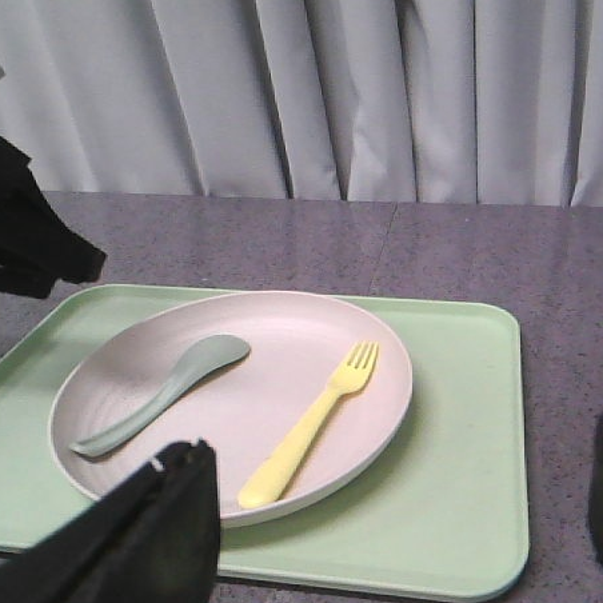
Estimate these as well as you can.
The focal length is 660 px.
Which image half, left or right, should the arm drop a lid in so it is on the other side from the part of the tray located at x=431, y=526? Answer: left
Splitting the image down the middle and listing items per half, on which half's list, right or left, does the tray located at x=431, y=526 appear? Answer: right
